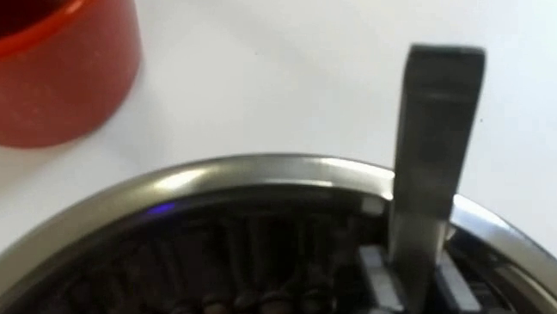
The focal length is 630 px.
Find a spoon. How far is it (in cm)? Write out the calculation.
Pixel: (437, 116)
Opposite edges: (395, 172), (458, 183)
Size in the image = √((458 − 395)² + (183 − 172)²) = 64 px
Real size ≈ 1.4 cm
Distance from the camera = focal length × real size / size in the image = 630 × 1.4 / 64 = 13.8 cm
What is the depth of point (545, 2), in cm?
26.8
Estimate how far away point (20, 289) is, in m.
0.154
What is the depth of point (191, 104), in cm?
24.6
